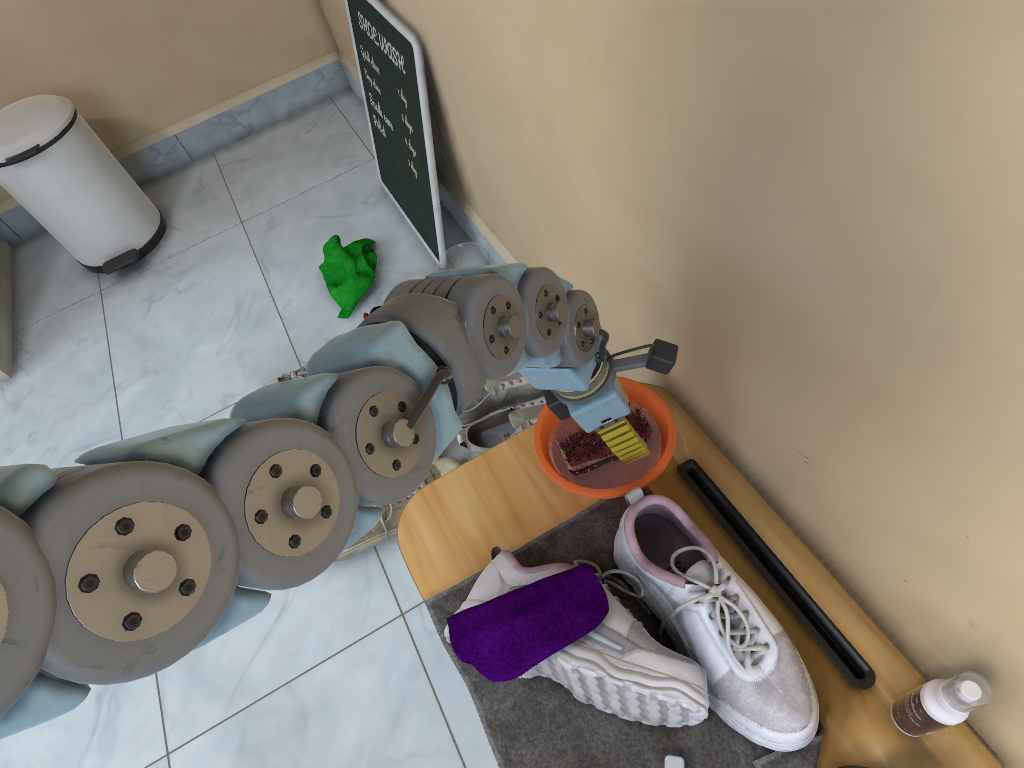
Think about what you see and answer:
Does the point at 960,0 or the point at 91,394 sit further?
the point at 91,394

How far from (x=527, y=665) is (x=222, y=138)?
1.907 metres

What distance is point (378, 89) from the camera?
4.503ft

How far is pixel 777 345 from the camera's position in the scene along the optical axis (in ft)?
1.816

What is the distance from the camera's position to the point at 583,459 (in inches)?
29.01

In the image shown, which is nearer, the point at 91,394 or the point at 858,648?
the point at 858,648

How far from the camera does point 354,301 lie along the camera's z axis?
142.0cm

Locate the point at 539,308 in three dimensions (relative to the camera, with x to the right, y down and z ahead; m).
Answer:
(0.021, -0.057, 0.479)

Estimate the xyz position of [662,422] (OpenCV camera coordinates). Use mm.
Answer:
(177, 45, 743)

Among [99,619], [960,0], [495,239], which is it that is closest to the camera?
[99,619]

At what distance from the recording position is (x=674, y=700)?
0.551m

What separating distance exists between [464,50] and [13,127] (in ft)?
3.846

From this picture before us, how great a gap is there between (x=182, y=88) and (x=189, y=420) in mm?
1061

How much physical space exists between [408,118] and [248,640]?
99.9 centimetres

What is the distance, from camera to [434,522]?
793mm

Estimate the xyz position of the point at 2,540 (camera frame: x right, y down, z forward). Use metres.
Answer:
(-0.167, 0.051, 0.207)

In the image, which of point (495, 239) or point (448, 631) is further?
point (495, 239)

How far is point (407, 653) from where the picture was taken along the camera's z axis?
3.195 ft

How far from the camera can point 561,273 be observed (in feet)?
3.351

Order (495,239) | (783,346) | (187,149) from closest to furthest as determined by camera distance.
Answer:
(783,346) → (495,239) → (187,149)

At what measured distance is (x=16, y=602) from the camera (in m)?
0.208

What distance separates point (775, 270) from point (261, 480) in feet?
1.350

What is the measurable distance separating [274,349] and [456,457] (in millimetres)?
538
